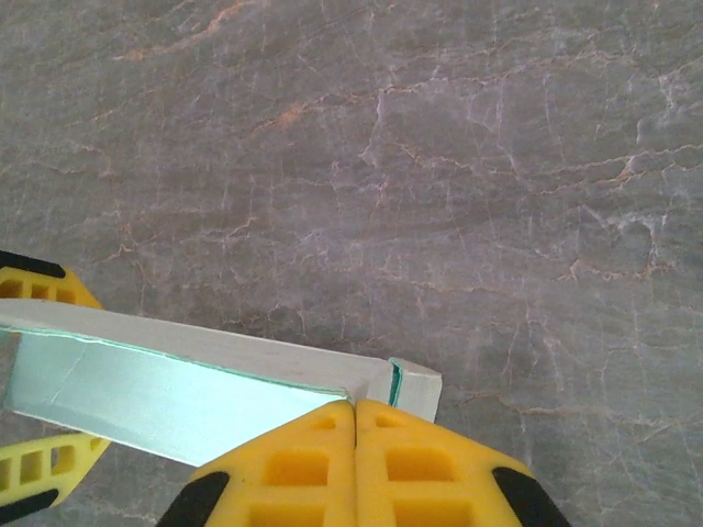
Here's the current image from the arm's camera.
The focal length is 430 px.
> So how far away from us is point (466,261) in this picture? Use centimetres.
22.3 cm
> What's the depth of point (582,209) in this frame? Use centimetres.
21.0 cm
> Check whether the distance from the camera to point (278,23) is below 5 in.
no
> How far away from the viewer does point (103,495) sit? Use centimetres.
26.7 cm
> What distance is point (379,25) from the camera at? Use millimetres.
271 mm
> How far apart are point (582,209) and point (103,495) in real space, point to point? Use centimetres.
32.5 cm
